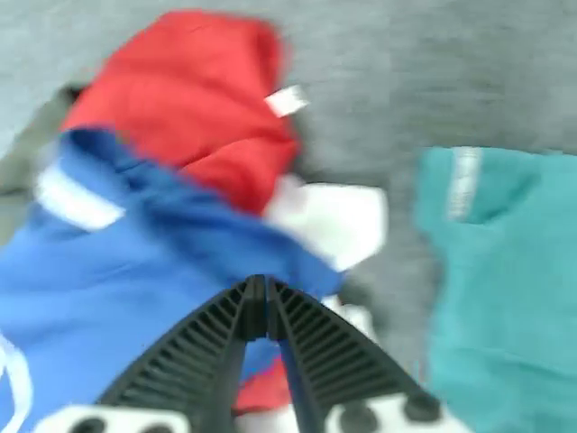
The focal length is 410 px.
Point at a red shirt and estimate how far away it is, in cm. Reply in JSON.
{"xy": [198, 89], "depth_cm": 24.0}
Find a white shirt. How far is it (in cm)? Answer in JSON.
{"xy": [333, 211], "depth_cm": 22.9}
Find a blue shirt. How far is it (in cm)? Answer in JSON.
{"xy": [116, 271], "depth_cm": 17.6}
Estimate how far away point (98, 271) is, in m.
0.177
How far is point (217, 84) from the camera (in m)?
0.247
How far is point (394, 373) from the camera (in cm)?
8.6
